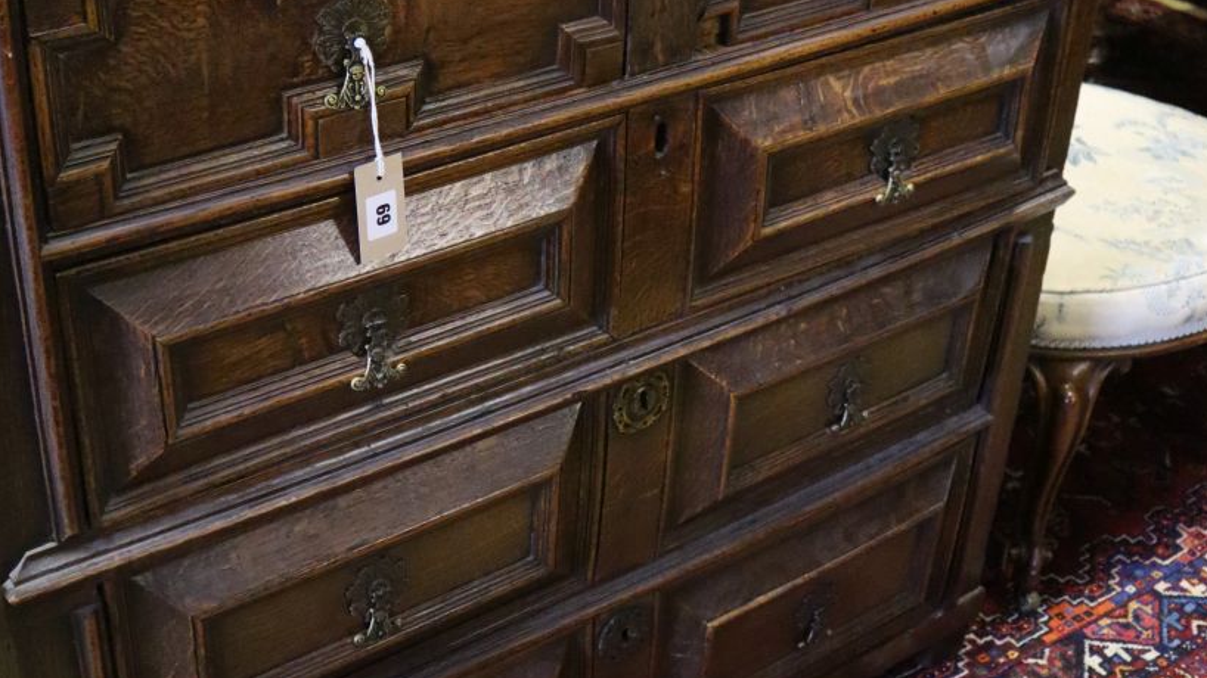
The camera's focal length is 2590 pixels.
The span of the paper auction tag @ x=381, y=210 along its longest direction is 0.07 m.
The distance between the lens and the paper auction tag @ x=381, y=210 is 1.59 m.
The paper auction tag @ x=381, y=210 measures 0.03 m across.
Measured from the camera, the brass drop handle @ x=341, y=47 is 1.54 m away.
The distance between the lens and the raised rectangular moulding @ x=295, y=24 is 1.52 m.
